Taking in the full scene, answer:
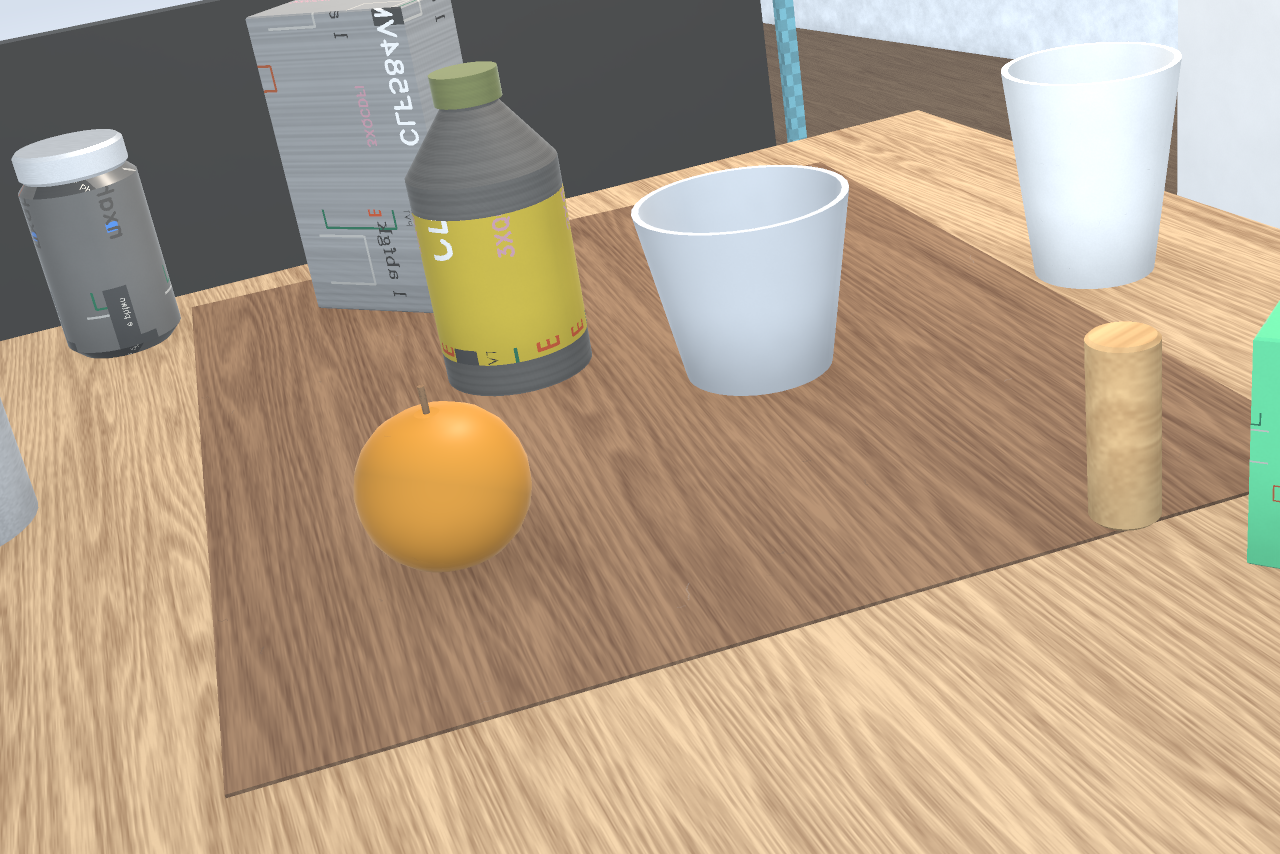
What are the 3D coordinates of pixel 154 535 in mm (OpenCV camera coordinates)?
(-194, 43, 601)

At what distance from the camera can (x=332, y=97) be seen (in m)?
0.751

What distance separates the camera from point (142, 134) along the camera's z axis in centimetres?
109.3

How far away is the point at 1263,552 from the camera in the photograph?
0.462 meters

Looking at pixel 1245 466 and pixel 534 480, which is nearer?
pixel 1245 466

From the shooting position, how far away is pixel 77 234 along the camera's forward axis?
30.13 inches

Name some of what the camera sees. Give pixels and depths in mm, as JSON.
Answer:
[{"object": "jar", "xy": [96, 243], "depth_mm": 769}]

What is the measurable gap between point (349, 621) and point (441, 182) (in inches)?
8.21

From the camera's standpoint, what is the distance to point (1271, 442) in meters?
0.446

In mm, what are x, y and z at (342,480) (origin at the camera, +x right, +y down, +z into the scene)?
(-122, 22, 619)

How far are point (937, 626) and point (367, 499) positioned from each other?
0.194 meters

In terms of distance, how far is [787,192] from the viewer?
66.4 centimetres

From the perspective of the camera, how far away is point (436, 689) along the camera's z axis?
47.1cm

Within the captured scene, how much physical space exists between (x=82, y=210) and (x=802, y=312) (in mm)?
382

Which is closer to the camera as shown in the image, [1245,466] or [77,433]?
[1245,466]

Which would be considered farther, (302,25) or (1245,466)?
(302,25)

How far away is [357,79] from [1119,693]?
0.485 meters

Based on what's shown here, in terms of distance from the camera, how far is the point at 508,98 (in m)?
1.180
